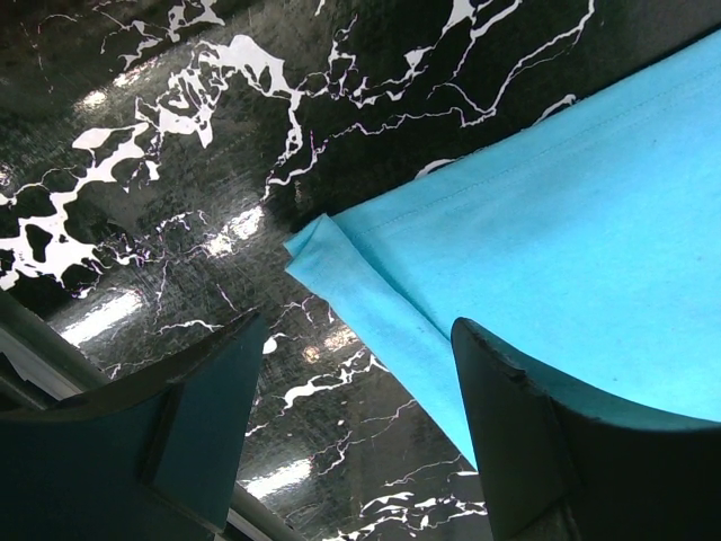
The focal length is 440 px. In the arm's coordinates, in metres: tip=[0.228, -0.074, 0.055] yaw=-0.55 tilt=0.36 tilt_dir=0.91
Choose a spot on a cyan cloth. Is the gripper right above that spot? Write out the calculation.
Cyan cloth: at (569, 237)
Going straight down, the gripper lands at: (353, 278)
Offset right in the image: about 0.091 m
Offset up in the image: about 0.015 m
Image right, in the arm's axes = (cos(yaw), sin(yaw)) = (cos(-0.55), sin(-0.55)) = (0.853, -0.523)
Image up, in the arm's axes = (-sin(yaw), cos(yaw)) = (0.523, 0.853)
Move = offset right * image right + offset up * image up = 0.091 * (0.853, -0.523) + 0.015 * (0.523, 0.853) = (0.085, -0.035) m
Goal = tip + move = (0.228, -0.074) + (0.085, -0.035) = (0.313, -0.109) m
Length of the move = sqrt(0.085^2 + (-0.035)^2) = 0.092 m
Lined up (within 0.02 m)? 0.092 >= 0.02, so no
